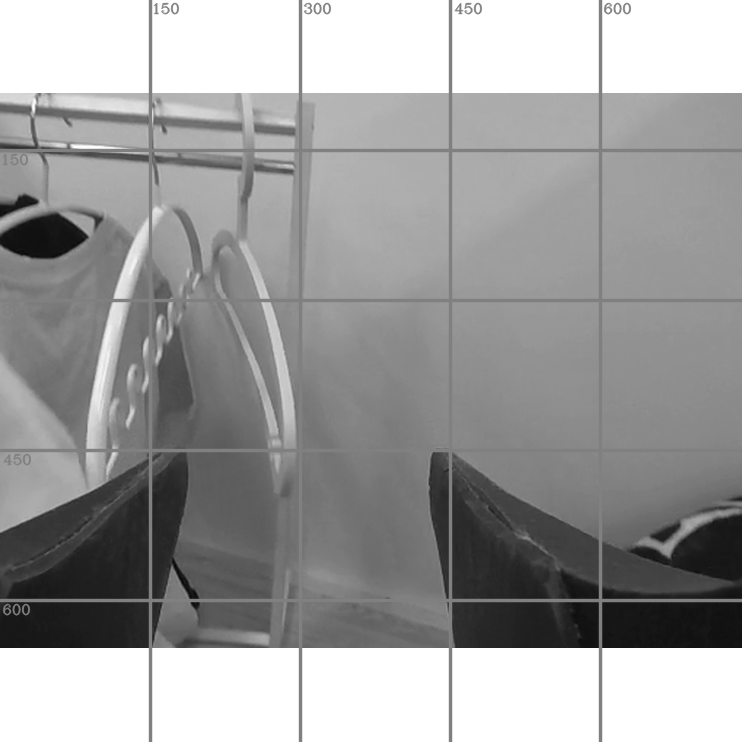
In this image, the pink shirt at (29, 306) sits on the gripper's left.
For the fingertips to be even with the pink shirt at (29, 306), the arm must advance 23.9 cm.
